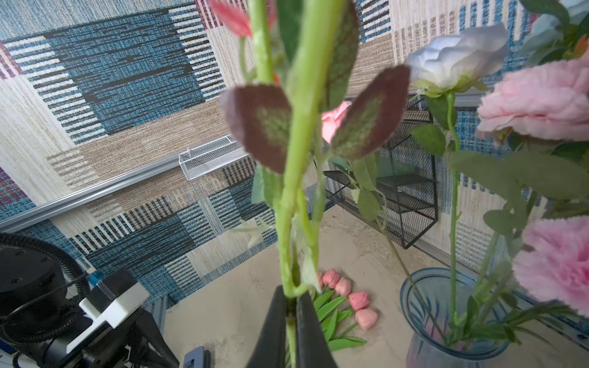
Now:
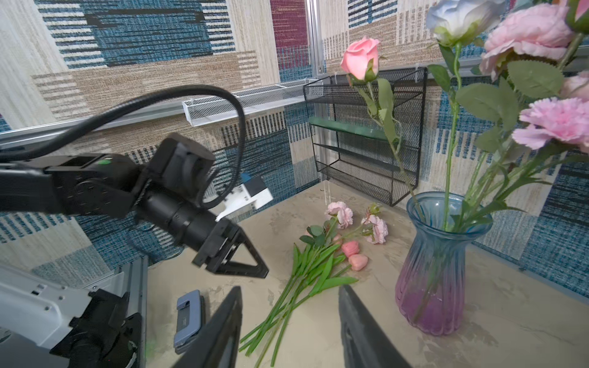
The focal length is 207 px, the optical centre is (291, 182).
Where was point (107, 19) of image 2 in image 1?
[102, 93]
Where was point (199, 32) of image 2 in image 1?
[188, 83]
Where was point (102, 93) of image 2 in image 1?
[107, 159]
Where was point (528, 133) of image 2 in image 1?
[536, 265]
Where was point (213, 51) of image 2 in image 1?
[204, 97]
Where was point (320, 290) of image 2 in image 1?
hidden
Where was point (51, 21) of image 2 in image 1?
[55, 107]
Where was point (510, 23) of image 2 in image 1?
[506, 91]
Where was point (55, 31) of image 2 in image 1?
[60, 115]
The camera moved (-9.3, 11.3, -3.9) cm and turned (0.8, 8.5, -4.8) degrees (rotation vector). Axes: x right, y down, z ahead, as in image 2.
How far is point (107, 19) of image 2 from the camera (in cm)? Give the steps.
Same point in image 1: (102, 93)
Lens distortion: small, but non-square pixels can throw off triangulation
Depth by eye ≈ 48.0 cm
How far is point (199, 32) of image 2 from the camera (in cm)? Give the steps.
Same point in image 1: (188, 83)
Lens distortion: small, but non-square pixels can throw off triangulation
Depth by eye ≈ 57.4 cm
